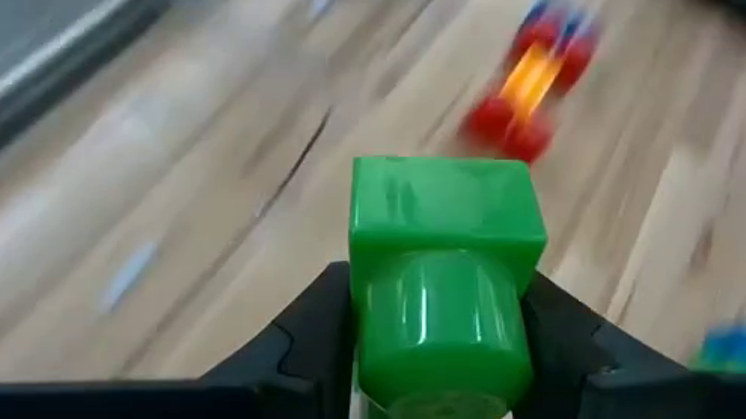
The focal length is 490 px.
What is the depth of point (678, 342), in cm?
34.3
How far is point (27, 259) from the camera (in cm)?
29.6
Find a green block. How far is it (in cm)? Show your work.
Position in the image: (449, 238)
Opposite edges: (353, 294), (522, 294)
Size in the image = 522 - 353 = 169 px
Actual size ≈ 2.9 cm
Depth = focal length × actual size / size in the image = 490 × 2.9 / 169 = 8.4 cm
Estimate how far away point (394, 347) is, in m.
0.07
